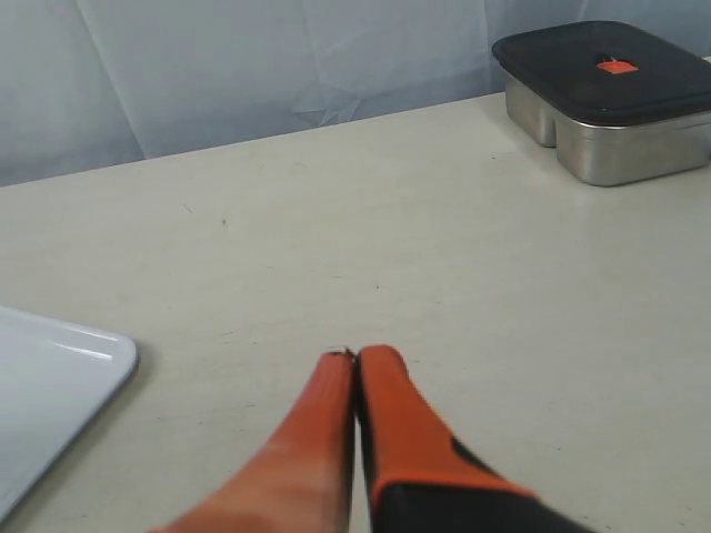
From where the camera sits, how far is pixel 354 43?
65.4 cm

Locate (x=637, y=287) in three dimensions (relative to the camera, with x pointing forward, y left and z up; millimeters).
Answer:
(375, -192, -29)

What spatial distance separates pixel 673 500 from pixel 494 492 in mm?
252

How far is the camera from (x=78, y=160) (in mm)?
717

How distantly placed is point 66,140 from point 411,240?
0.497m

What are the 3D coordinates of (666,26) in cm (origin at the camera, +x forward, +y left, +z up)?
(65.8, -37.1, 26.0)

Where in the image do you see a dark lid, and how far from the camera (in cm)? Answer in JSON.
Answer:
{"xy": [606, 106], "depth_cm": 44.1}

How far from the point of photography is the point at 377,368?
10.7cm

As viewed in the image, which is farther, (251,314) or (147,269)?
(147,269)

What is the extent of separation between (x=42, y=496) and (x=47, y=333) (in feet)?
0.473

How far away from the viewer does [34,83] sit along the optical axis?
0.657 meters

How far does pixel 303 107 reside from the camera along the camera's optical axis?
694 millimetres

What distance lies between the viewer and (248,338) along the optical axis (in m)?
0.386

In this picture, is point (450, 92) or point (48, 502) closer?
point (48, 502)

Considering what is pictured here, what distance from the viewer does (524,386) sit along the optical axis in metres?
0.322

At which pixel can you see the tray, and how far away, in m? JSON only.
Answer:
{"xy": [50, 383], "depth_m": 0.376}

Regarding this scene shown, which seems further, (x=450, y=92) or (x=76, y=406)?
(x=450, y=92)

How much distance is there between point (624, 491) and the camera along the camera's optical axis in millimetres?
266

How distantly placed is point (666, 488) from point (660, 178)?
0.977ft
